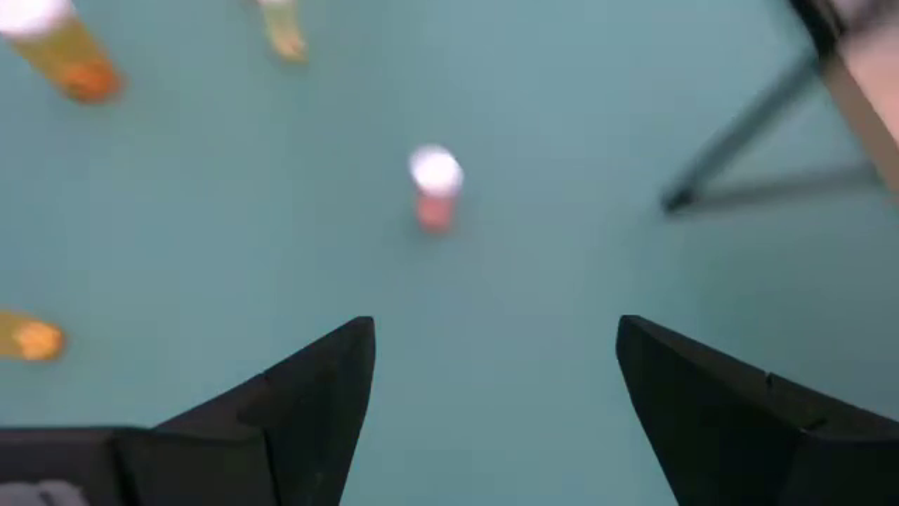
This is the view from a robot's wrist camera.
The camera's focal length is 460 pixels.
Input: Split the photo with one vertical cut so the white cap at <438, 176> and the bottle at <42, 28> land in different parts: is the white cap at <438, 176> in the left or right part?
(A) left
(B) right
Output: (B)
Input: Counting sideways only, which of the bottle at <42, 28> or the white cap at <438, 176> sits farther from the left side of the frame?
(A) the white cap
(B) the bottle
Output: (A)
Input: With y growing downward, would a filter keeping objects whose y is smaller than the y of the white cap at <438, 176> keep the bottle at <42, 28>?
(A) no
(B) yes
Output: (B)
